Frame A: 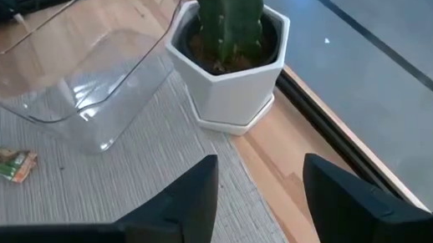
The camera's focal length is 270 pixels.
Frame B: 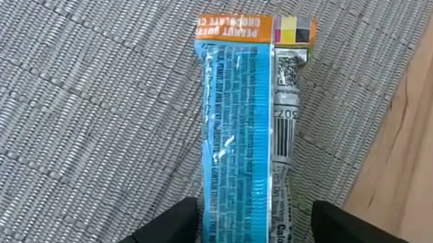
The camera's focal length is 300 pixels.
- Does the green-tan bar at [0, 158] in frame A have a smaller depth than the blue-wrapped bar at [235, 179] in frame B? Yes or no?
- No.
